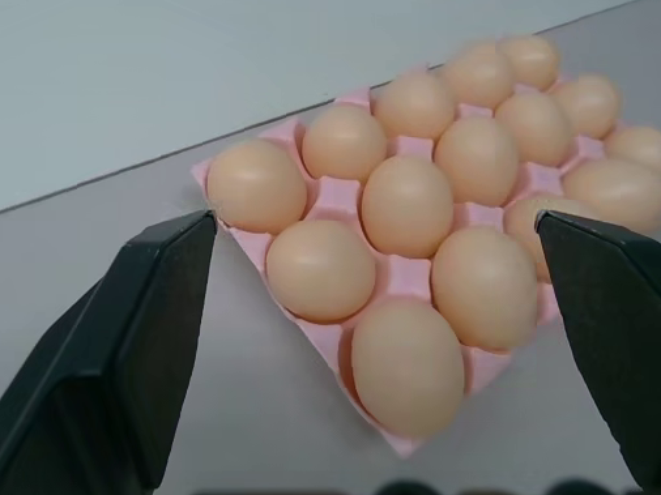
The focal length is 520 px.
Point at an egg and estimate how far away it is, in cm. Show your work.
Pixel: (256, 190)
Edge pixels: (207, 186), (306, 186)
Size in the image = 306 - 207 = 99 px
True size ≈ 4.3 cm
Depth = focal length × true size / size in the image = 520 × 4.3 / 99 = 22.6 cm
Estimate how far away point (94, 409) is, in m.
0.061
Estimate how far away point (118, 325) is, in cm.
6.3
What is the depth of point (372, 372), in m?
0.173
